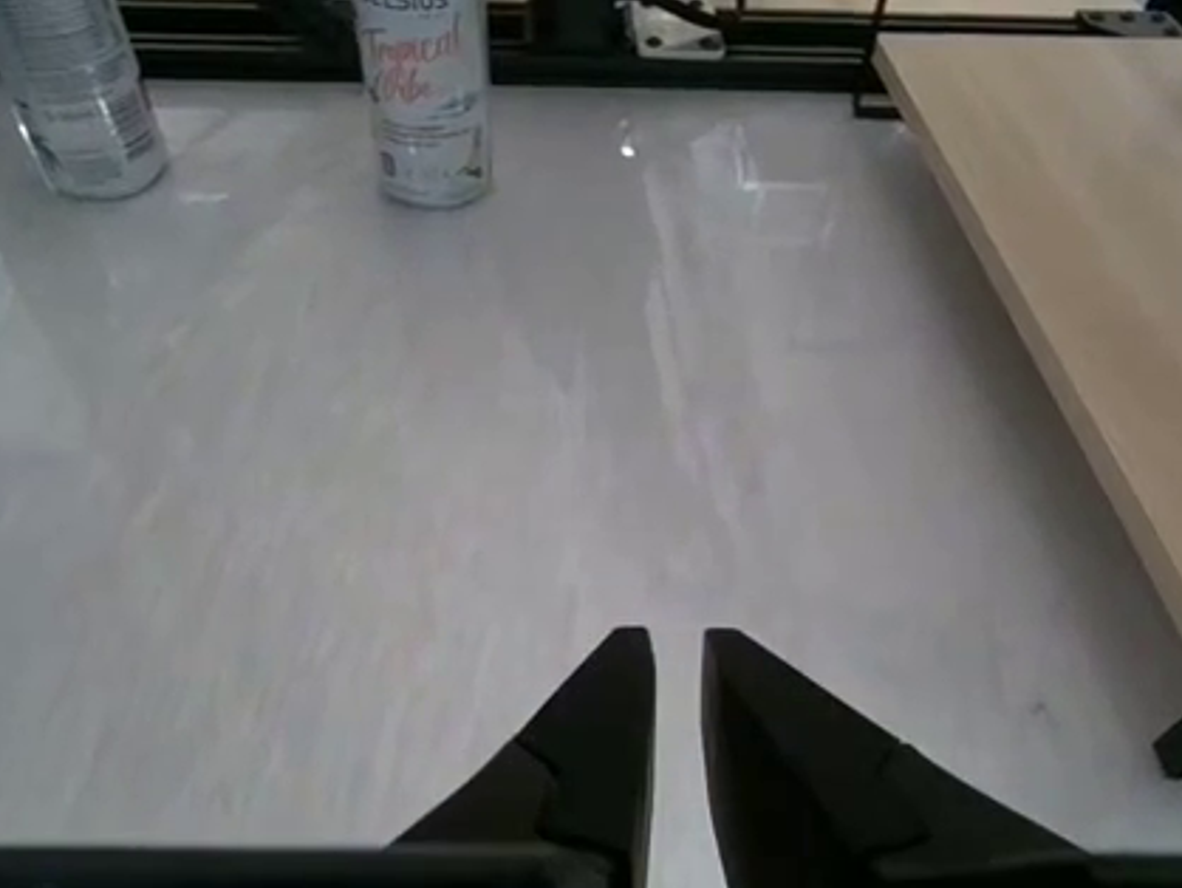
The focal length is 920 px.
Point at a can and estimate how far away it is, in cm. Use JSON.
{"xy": [442, 80], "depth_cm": 39.6}
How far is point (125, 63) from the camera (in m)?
0.414
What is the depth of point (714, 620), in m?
0.302
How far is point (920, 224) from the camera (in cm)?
45.8
